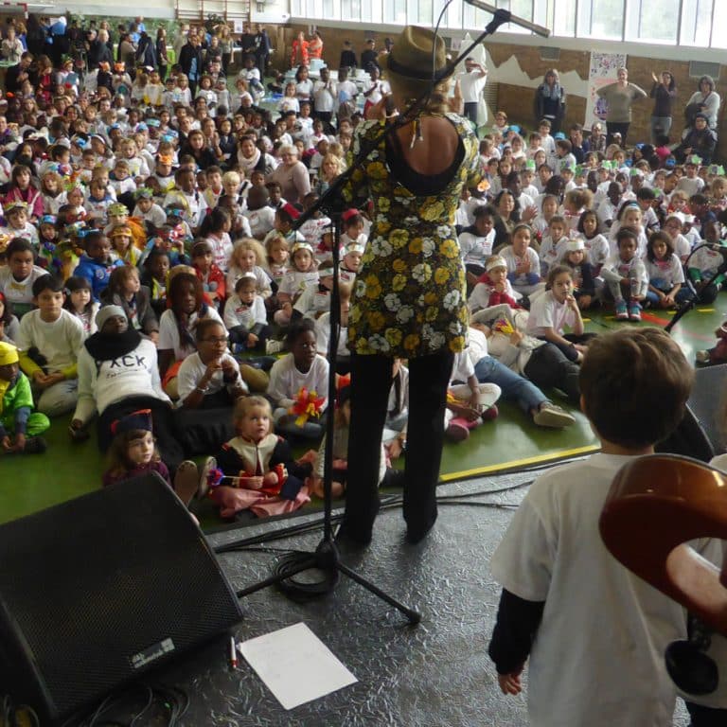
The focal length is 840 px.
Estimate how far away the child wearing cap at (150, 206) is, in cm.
719.1
